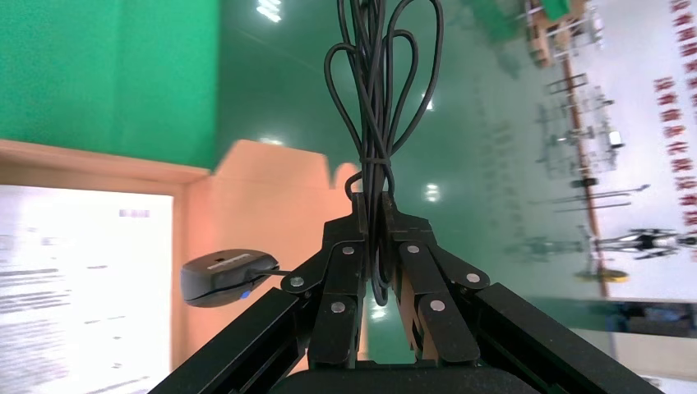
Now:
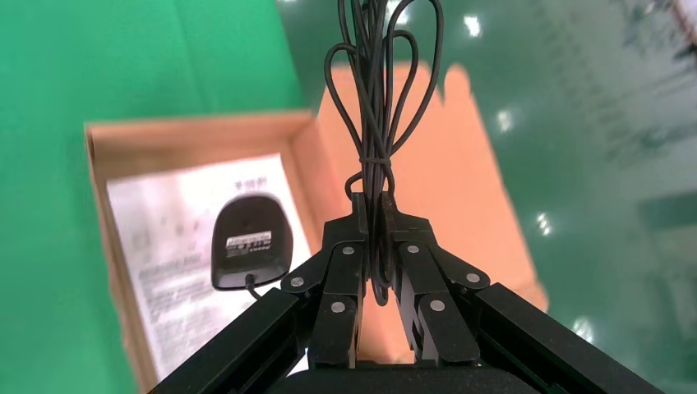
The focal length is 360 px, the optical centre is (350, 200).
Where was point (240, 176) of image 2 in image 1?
[127, 206]
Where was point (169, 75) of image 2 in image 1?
[89, 101]
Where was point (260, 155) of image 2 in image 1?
[153, 193]
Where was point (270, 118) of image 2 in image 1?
[169, 166]
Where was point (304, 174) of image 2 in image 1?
[189, 217]
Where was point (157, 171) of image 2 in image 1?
[44, 184]
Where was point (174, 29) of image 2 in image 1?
[109, 61]
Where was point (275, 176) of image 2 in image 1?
[163, 213]
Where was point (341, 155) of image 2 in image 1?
[222, 213]
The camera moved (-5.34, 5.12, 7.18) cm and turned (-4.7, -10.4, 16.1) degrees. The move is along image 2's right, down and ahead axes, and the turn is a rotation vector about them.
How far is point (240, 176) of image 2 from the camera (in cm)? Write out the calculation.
Same point in image 1: (127, 206)
Lens distortion: small
Corrected for the turn = (127, 206) rotated by (4.7, 10.4, -16.1) degrees = (214, 225)
Parallax in y = 225 - 176 = 49 px
Pixels from centre = 225 - 200 = 25 px
Depth = (focal length * move down - pixels from centre * move ahead) / parallax = (360 * 5.12 - 25 * 7.18) / 49 = (1843.2 - 179.5) / 49 = 1663.7 / 49 = 34.0 cm
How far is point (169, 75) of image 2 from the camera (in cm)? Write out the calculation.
Same point in image 1: (89, 101)
Lens distortion: small
Corrected for the turn = (89, 101) rotated by (4.7, 10.4, -16.1) degrees = (155, 143)
Parallax in y = 143 - 75 = 68 px
Pixels from centre = 143 - 200 = -57 px
Depth = (focal length * move down - pixels from centre * move ahead) / parallax = (360 * 5.12 - (-57) * 7.18) / 68 = (1843.2 - (-409.26)) / 68 = 2252.46 / 68 = 33.1 cm
